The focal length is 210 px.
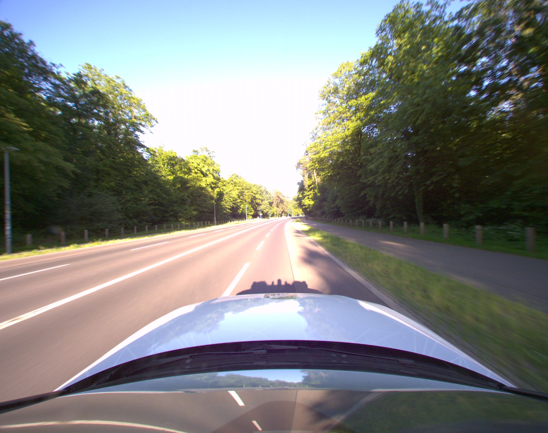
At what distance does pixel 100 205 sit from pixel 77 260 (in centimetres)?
1096

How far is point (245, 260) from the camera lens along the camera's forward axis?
7228 mm

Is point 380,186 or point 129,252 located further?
point 380,186

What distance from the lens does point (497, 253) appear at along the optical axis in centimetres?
687

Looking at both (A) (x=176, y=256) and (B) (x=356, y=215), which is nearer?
(A) (x=176, y=256)

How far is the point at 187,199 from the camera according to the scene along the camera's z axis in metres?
36.6

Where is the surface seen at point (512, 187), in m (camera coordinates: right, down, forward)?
(9.00, -1.07, 7.86)

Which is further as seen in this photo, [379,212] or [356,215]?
[356,215]

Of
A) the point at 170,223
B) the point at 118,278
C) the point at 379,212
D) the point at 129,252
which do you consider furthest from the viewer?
the point at 170,223

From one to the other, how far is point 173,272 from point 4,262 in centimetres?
719

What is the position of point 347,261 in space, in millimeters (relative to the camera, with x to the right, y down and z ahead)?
(2351, 1520, 6886)

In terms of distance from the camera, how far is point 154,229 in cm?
2691

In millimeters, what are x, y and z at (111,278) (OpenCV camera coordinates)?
(-4310, 1629, 5321)

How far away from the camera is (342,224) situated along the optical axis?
26.0 metres

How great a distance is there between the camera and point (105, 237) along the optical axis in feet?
55.3

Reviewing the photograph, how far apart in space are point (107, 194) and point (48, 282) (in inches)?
679

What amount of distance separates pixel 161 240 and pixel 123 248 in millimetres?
3158

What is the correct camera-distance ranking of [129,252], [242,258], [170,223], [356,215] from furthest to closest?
[170,223]
[356,215]
[129,252]
[242,258]

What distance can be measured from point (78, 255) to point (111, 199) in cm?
1197

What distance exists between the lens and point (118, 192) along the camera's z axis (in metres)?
23.5

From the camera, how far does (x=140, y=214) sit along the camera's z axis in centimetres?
2418

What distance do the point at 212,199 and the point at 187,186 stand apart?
758cm

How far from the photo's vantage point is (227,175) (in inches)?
2915
